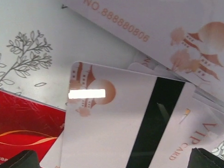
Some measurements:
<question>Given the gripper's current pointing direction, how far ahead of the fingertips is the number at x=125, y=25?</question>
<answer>Looks like 0.7 centimeters.</answer>
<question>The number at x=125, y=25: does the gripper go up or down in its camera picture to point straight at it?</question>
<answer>Up, in its own frame.</answer>
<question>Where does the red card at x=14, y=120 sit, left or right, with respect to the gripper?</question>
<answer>I'm going with left.</answer>
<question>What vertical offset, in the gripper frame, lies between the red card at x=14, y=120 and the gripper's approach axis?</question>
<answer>Moving 1.3 centimeters up aligns it.</answer>
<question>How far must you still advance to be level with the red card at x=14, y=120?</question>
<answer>1.3 centimeters.</answer>
